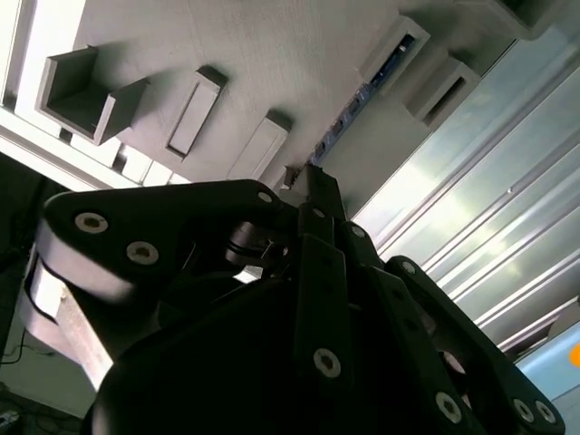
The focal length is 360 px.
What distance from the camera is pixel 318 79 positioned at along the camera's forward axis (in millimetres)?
209

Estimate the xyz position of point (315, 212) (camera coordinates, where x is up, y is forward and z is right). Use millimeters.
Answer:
(1, 130, 10)

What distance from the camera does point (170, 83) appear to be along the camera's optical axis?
218mm

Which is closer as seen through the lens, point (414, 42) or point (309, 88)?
point (414, 42)

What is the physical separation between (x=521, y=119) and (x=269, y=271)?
196mm

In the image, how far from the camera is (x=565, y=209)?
0.807ft

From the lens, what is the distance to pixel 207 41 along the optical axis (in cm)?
20.3

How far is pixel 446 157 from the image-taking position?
0.765 feet

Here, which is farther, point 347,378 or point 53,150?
point 53,150

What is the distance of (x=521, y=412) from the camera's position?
81 mm

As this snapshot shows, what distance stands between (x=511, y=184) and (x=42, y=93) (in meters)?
0.289

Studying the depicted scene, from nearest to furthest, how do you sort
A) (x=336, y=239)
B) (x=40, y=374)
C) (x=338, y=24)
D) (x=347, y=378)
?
(x=347, y=378) < (x=336, y=239) < (x=338, y=24) < (x=40, y=374)

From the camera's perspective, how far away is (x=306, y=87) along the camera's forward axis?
21.2 centimetres

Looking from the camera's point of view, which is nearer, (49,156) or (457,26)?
(457,26)

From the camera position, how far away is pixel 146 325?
74 mm

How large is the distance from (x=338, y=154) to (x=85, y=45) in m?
0.166

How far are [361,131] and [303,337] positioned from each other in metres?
0.177

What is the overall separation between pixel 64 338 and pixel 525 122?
0.830 ft

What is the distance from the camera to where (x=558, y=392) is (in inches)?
11.25

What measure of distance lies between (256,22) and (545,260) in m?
0.265

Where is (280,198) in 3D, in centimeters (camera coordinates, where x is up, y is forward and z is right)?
(0.6, 14.1, -0.3)

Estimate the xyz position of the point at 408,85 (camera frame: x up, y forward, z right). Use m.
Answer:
(0.074, 0.206, 0.069)

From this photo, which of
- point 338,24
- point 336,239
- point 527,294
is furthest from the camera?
point 527,294
